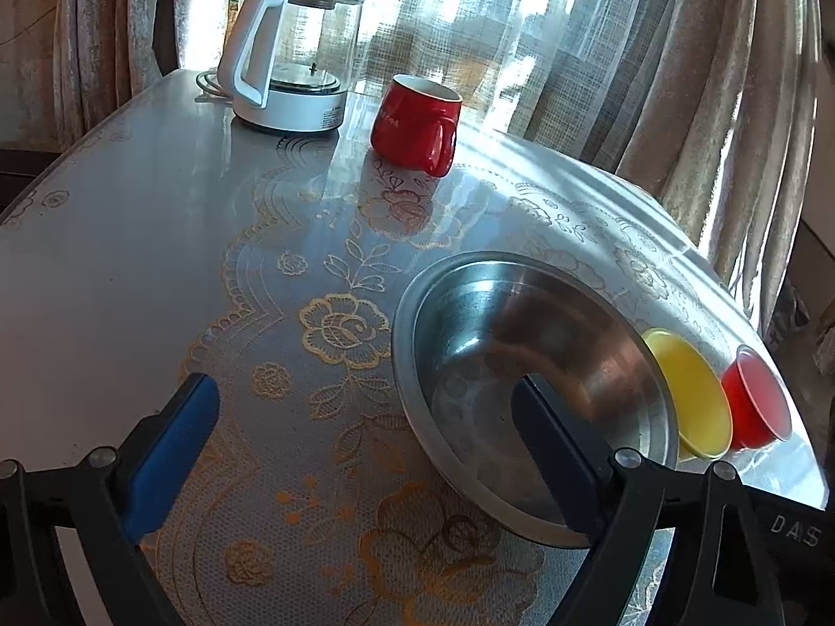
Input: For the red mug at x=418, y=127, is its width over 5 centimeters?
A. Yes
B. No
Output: A. Yes
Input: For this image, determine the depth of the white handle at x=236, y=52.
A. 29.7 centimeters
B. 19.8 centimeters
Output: A. 29.7 centimeters
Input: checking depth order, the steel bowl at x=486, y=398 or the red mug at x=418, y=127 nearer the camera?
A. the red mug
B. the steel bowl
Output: B. the steel bowl
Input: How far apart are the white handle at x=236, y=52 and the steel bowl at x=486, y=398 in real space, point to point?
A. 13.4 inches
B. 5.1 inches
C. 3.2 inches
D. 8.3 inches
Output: A. 13.4 inches
